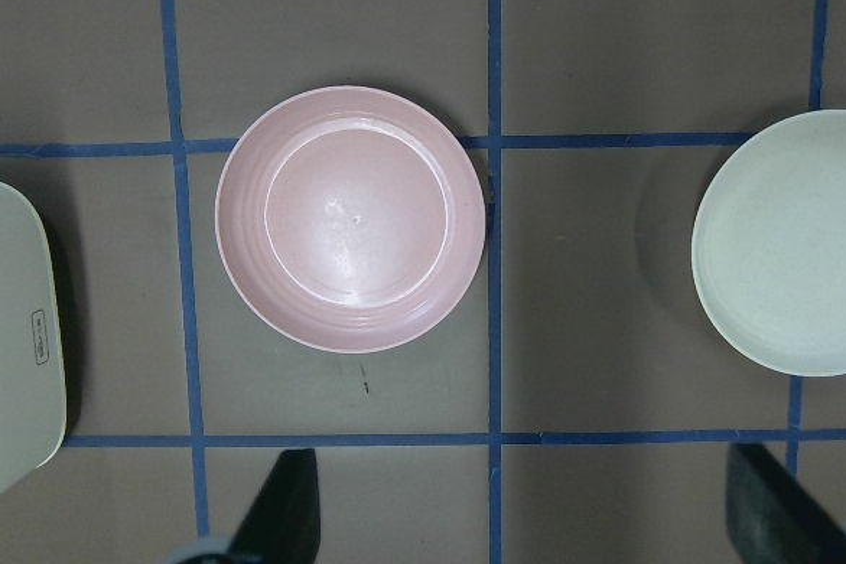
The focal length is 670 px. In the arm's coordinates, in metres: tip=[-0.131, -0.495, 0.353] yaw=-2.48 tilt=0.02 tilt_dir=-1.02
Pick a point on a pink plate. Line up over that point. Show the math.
Pink plate: pixel (351, 204)
Spot straight below the gripper: (484, 251)
Gap right in the picture ~ -0.102 m
Gap up in the picture ~ 0.038 m
Picture right, in the arm's axes = (cos(yaw), sin(yaw)) = (cos(-2.48), sin(-2.48)) = (-0.789, -0.614)
Picture up, in the arm's axes = (-sin(yaw), cos(yaw)) = (0.614, -0.789)
Move = gap right * picture right + gap up * picture up = -0.102 * (-0.789, -0.614) + 0.038 * (0.614, -0.789) = (0.104, 0.033) m
Target = tip + move = (-0.131, -0.495) + (0.104, 0.033) = (-0.027, -0.462) m
Length of the move = sqrt(0.104**2 + 0.033**2) = 0.109 m
Lined up before moving (within 0.02 m)? 0.109 >= 0.02, so no
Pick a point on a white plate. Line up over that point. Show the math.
White plate: pixel (810, 245)
Spot straight below the gripper: (484, 251)
Gap right in the picture ~ 0.252 m
Gap up in the picture ~ -0.002 m
Picture right, in the arm's axes = (cos(yaw), sin(yaw)) = (cos(-2.48), sin(-2.48)) = (-0.789, -0.614)
Picture up, in the arm's axes = (-sin(yaw), cos(yaw)) = (0.614, -0.789)
Move = gap right * picture right + gap up * picture up = 0.252 * (-0.789, -0.614) + (-0.002) * (0.614, -0.789) = (-0.200, -0.153) m
Target = tip + move = (-0.131, -0.495) + (-0.200, -0.153) = (-0.331, -0.648) m
Length of the move = sqrt((-0.200)**2 + (-0.153)**2) = 0.252 m
Lined up before moving (within 0.02 m)? 0.252 >= 0.02, so no
